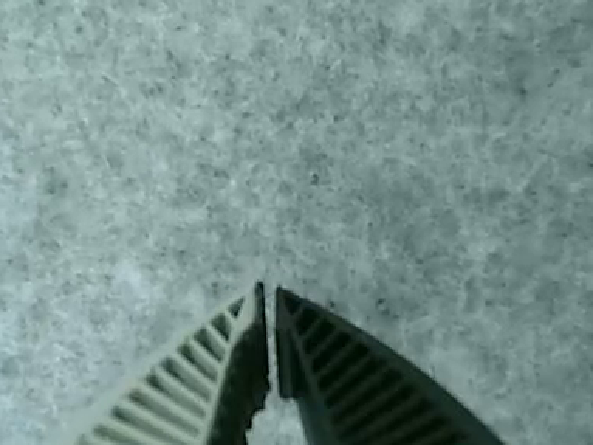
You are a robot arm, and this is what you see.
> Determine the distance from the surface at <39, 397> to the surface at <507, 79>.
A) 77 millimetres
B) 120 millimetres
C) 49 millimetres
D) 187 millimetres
B
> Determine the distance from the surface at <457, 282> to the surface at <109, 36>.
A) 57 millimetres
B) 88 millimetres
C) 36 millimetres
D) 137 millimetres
B
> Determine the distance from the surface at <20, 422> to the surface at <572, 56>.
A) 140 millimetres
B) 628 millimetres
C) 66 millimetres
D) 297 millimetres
A
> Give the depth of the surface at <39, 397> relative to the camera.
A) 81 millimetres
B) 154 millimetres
B
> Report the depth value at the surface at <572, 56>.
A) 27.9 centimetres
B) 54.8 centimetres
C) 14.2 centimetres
C
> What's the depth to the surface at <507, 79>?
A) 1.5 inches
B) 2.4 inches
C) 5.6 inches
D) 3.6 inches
C
